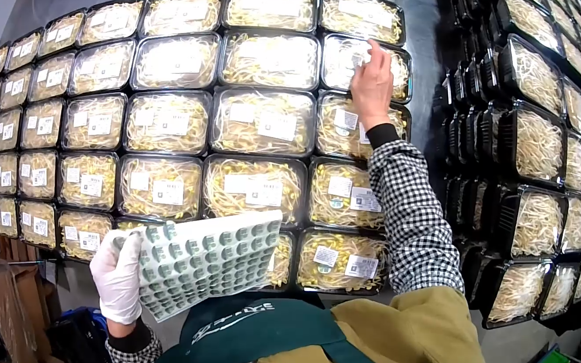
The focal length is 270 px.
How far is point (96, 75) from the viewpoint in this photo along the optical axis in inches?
17.56

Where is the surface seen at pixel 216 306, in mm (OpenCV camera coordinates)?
(-151, 257, 508)

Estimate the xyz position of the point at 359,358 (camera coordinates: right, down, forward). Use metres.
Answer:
(0.074, 0.172, 0.223)

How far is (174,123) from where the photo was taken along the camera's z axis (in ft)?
1.510

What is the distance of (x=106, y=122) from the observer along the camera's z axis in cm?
45.3

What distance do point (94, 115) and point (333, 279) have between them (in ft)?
1.931

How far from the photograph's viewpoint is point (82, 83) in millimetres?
447

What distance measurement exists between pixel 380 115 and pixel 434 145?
27.8 cm

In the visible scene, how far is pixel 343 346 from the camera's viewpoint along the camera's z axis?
248mm

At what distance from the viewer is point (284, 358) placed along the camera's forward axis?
22.5 cm

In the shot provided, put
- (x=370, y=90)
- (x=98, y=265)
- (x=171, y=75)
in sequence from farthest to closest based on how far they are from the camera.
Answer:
(x=171, y=75)
(x=370, y=90)
(x=98, y=265)

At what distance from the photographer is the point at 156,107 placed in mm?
462

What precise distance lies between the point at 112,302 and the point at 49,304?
192.0 centimetres

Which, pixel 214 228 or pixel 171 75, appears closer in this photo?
pixel 214 228

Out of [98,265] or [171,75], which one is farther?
[171,75]

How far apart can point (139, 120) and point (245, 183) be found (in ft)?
0.807

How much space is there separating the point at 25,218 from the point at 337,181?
764mm

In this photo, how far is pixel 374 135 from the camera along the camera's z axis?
43.1cm

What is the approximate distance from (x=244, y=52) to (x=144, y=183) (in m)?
0.311

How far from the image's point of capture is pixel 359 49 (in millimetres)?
481

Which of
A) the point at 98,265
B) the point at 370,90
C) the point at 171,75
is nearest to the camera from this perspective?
the point at 98,265

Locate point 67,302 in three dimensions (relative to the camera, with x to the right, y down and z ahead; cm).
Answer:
(-170.1, 87.3, 139.2)
